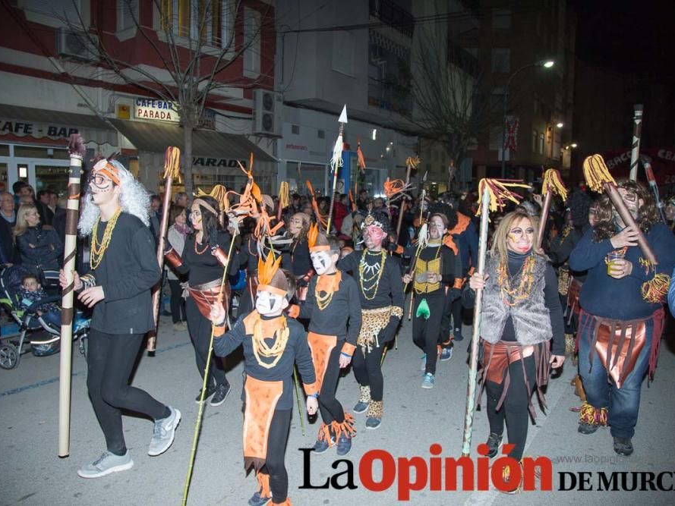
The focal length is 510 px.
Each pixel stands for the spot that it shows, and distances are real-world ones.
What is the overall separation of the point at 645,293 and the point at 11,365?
6.51 m

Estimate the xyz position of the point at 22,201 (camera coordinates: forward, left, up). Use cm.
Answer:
(668, 418, 69)

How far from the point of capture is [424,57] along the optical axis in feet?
83.6

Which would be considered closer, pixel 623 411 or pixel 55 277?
pixel 623 411

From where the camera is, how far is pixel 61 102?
13.0m

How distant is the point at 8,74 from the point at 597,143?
56.2m

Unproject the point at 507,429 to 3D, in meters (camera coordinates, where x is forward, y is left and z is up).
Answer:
(3.78, -1.24, -1.29)

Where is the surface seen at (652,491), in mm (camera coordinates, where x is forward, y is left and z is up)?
(3756, -2270, -1725)

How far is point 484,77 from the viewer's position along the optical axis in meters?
34.0

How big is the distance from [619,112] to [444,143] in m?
40.0

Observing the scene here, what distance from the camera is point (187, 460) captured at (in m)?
3.98

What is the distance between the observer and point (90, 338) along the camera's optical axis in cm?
368

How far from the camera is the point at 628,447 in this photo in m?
4.22

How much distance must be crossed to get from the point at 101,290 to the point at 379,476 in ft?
8.11

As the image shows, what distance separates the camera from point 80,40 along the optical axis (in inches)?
501

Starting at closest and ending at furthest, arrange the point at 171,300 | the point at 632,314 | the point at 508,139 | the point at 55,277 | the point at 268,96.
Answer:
the point at 632,314 < the point at 55,277 < the point at 171,300 < the point at 268,96 < the point at 508,139

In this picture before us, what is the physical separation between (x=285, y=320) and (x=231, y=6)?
12.1m

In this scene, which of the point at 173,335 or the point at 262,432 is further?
the point at 173,335

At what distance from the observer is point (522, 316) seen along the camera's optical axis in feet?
12.2

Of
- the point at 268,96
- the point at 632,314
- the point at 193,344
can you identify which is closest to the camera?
the point at 632,314

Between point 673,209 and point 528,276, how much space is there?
21.4 feet

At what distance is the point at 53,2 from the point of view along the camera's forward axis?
40.9 feet

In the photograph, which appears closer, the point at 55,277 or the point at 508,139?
the point at 55,277
